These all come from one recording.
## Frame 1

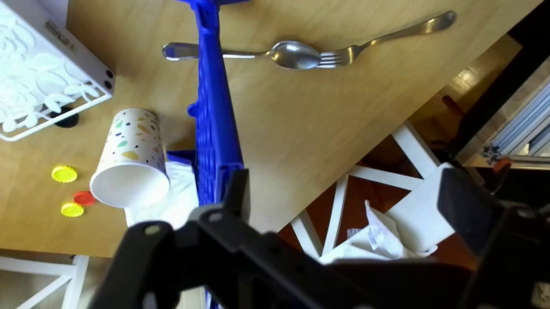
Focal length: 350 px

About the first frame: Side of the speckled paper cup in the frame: left.
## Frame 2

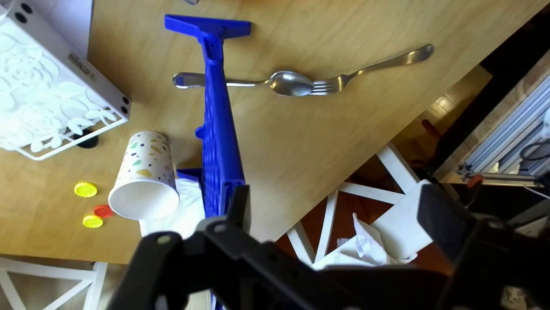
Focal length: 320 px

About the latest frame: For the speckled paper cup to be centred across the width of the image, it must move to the right.
